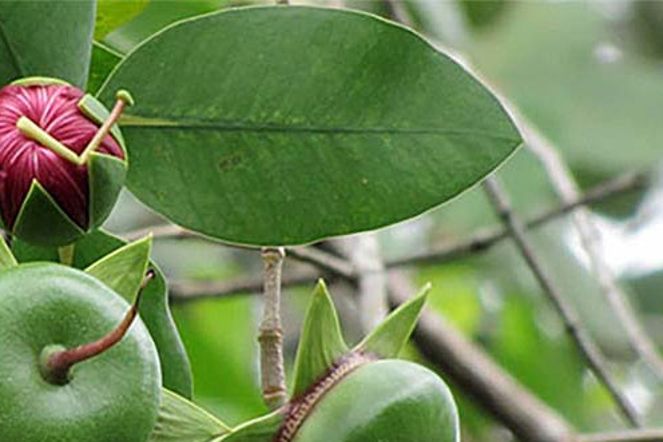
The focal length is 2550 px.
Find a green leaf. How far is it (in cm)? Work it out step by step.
Pixel: (300, 123)
Endpoints: (103, 99), (516, 131)
Size in the image = √((516 - 103)² + (131 - 99)²) = 414 px
Physical size ≈ 8.5 cm
Depth = focal length · physical size / size in the image = 2550 · 8.5 / 414 = 52.4 cm
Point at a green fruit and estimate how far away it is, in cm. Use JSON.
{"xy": [24, 394], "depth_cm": 45.9}
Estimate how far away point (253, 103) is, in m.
0.522
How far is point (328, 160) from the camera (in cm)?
52.4
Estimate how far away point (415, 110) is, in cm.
52.1
